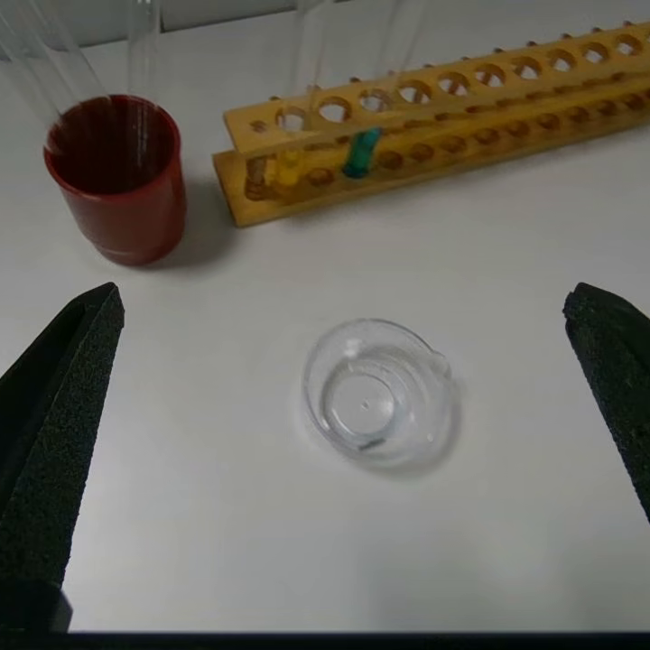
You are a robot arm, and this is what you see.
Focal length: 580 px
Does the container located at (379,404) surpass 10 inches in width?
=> No.
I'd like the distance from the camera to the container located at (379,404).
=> The depth is 15.4 inches.
